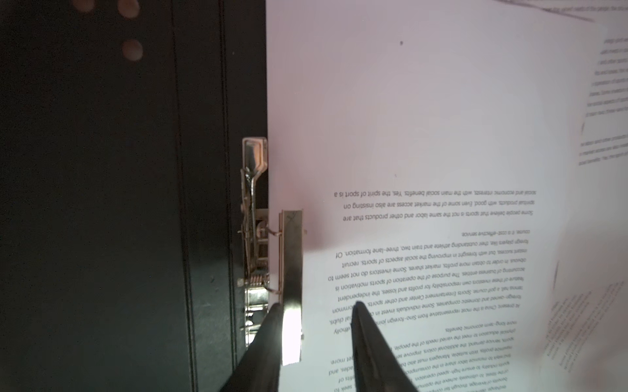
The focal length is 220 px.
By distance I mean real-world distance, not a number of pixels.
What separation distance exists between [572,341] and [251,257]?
0.279m

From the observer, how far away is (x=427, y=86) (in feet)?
0.414

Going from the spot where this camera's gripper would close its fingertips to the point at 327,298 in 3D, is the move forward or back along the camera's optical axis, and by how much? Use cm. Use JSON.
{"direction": "forward", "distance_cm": 3.5}

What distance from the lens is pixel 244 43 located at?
0.333 feet

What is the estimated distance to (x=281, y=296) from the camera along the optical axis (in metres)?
0.105

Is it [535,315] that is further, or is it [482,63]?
[535,315]

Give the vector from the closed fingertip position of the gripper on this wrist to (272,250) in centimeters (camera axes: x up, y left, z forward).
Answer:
(2.3, 2.2, 2.0)

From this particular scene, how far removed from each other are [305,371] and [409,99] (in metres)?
0.162

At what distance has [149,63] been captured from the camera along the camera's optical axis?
0.093 metres

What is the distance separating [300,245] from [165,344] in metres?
0.084

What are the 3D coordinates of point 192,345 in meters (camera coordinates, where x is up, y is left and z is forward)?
(-0.074, 0.064, 0.114)

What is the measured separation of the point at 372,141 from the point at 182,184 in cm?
9.9

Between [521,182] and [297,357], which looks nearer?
[297,357]

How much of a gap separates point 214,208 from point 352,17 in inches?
4.50

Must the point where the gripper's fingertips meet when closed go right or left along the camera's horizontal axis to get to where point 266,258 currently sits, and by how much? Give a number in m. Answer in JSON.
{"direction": "left", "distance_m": 0.025}

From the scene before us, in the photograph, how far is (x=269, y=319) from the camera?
83 millimetres

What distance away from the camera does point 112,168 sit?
95 millimetres

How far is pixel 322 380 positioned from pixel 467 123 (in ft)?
0.570

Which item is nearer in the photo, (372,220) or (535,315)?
(372,220)

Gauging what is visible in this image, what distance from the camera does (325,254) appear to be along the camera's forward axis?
12.5 centimetres

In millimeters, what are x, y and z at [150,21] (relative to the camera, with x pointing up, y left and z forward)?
(67, 69, 92)

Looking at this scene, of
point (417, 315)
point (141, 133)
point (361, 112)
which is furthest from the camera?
point (417, 315)

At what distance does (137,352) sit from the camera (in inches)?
4.22

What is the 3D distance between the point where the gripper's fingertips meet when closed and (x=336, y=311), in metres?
0.043

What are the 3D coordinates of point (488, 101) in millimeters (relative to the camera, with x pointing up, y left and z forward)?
(53, -108, 137)

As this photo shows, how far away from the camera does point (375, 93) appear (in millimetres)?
120

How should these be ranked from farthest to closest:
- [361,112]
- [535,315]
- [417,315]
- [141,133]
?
[535,315]
[417,315]
[361,112]
[141,133]
